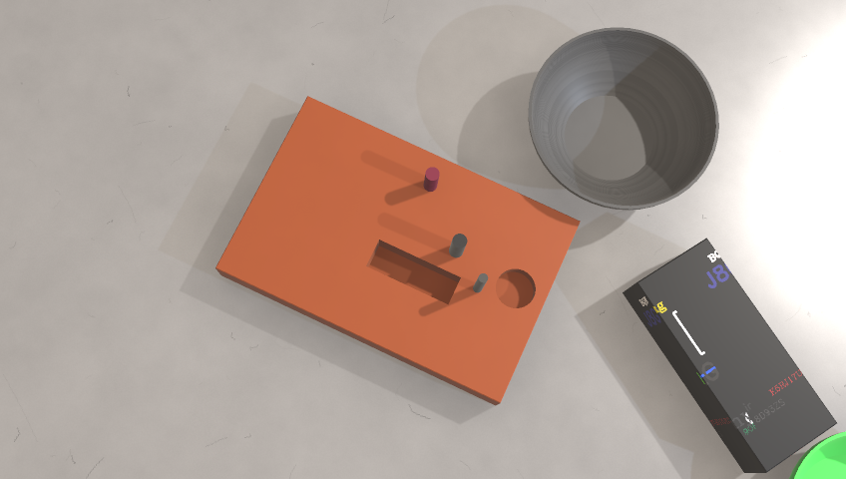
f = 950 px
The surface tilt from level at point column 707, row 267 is 0 deg.
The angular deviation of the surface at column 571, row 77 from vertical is 43 deg.
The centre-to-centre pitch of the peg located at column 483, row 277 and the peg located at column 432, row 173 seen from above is 3 inches.
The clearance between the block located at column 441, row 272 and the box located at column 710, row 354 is 2 inches.
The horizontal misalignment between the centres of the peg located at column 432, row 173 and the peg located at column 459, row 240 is 2 inches.
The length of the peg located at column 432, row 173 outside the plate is 1 inch.
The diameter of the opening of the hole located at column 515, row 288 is 1 inch.
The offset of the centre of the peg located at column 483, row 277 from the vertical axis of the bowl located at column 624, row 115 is 6 inches.
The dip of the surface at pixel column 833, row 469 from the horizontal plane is 0 deg.
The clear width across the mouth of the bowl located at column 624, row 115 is 5 inches.
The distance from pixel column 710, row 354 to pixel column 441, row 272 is 7 inches.
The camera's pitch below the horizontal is 76 deg.
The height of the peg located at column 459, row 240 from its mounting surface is 1 inch.
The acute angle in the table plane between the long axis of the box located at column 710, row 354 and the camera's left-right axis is 58 deg.
